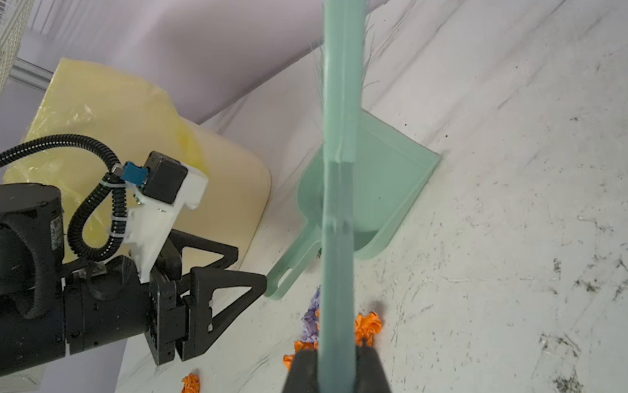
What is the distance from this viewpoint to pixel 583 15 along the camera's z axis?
26.9 centimetres

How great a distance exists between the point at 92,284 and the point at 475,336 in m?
0.283

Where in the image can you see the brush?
(342, 70)

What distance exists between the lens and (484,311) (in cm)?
27.9

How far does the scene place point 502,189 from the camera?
0.946 feet

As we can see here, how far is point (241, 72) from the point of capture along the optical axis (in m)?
0.671

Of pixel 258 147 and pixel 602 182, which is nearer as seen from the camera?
pixel 602 182

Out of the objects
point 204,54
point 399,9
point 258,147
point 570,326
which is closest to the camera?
point 570,326

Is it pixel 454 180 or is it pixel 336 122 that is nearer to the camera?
pixel 336 122

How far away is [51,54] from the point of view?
2.269ft

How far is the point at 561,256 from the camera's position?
0.815 feet

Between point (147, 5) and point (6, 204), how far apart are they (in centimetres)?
40.0

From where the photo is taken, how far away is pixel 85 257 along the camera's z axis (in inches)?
12.30

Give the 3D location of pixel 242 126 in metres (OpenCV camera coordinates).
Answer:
(-0.124, -0.117, 0.662)

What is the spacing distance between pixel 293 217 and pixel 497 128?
0.861 feet

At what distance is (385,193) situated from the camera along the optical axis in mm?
372

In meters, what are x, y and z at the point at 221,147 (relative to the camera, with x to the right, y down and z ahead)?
(-0.117, -0.060, 0.486)

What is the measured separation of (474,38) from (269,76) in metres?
0.407
